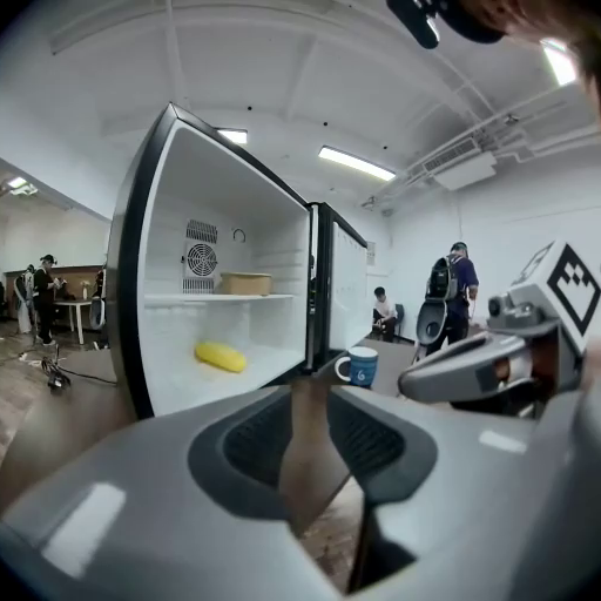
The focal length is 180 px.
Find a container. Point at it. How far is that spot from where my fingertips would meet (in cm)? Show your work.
Where the fingertips would meet: pixel (319, 380), depth ≈ 11.0 cm
Container: pixel (243, 283), depth ≈ 36.3 cm
Forward = object depth - fingertip depth = 36.3 - 11.0 = 25.3 cm
Right of the fingertips ≈ -14.3 cm
Down from the fingertips ≈ -8.6 cm
Straight-line distance = √(forward² + right² + down²) = √(25.3² + (-14.3)² + (-8.6)²) = 30.3 cm
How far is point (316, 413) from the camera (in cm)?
31.9
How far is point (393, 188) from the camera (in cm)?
307.7
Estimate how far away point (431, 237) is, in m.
3.00
